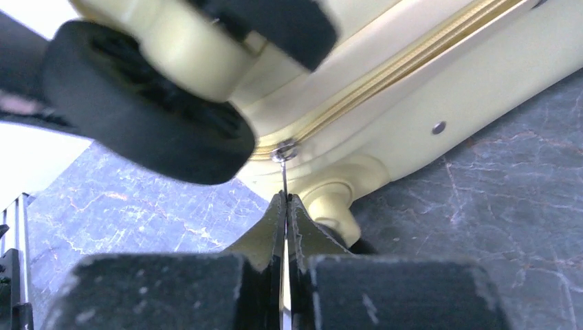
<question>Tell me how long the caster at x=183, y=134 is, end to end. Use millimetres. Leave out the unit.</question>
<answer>49</answer>
